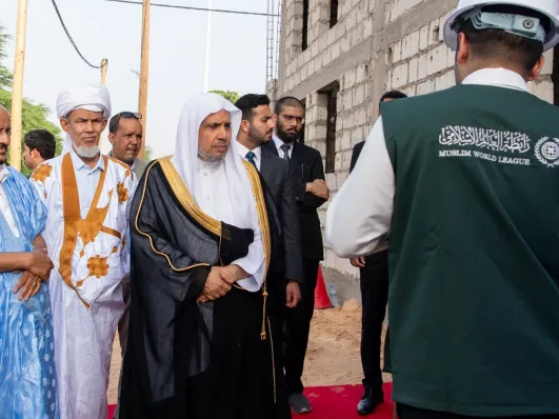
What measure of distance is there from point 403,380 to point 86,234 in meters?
2.35

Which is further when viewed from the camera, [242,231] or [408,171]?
[242,231]

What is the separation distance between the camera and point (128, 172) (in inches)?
157

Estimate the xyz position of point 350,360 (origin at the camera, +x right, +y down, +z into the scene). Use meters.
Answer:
(0.62, 1.32, 6.53)

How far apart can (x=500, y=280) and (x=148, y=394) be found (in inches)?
71.4

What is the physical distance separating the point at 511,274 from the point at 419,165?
0.29 m

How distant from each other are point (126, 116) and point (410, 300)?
3271 millimetres

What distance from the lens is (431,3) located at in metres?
6.82

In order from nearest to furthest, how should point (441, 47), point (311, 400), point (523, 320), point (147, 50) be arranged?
point (523, 320), point (311, 400), point (441, 47), point (147, 50)

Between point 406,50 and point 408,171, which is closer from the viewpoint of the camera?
point 408,171

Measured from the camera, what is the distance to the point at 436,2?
669 centimetres

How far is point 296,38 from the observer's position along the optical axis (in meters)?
12.7

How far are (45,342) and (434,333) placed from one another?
1818 mm

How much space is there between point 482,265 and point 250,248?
1666mm

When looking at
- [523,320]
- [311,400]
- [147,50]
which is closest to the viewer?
[523,320]

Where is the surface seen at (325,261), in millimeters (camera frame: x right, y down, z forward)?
(619, 695, 9967)

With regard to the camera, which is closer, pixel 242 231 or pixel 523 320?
pixel 523 320

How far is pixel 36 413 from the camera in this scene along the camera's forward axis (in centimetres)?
277

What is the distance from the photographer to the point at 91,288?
3556mm

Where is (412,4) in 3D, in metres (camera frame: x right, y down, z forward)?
(1.30, -2.01, 7.32)

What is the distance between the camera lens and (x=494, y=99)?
62.5 inches

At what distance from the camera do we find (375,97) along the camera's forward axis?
26.8ft

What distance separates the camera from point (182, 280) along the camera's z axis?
9.74 ft
